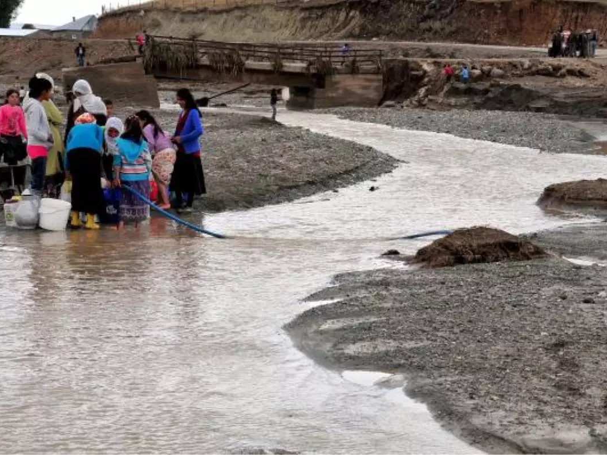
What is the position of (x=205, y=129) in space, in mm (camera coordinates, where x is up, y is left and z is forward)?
(2230, 2230, 25389)

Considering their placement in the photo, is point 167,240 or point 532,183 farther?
point 532,183

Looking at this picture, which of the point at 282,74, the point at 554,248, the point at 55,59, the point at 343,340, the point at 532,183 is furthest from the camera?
the point at 55,59

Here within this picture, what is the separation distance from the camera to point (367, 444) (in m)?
6.17

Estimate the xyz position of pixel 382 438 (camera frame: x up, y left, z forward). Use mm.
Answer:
(-1181, -443, 6278)

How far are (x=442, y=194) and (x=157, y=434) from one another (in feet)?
39.9

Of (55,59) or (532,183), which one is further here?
(55,59)

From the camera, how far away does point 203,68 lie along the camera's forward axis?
3990cm

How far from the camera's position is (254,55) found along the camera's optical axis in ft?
133

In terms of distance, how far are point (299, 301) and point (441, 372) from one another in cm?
266

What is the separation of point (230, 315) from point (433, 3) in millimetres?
58630

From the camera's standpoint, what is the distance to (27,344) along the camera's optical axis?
8.18 metres

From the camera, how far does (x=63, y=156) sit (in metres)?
13.4

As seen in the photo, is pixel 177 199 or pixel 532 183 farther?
pixel 532 183

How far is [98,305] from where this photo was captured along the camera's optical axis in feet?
31.0

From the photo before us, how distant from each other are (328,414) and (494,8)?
186 feet

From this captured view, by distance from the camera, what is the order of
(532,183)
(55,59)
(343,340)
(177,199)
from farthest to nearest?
(55,59), (532,183), (177,199), (343,340)

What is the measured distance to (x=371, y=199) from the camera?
17.1 metres

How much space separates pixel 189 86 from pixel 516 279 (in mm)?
45786

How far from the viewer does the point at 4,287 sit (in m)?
10.1

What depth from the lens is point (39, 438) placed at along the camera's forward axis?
246 inches

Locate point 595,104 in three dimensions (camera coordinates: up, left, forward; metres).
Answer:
(3.83, -9.05, 34.75)

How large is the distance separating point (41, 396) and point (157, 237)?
5934 mm
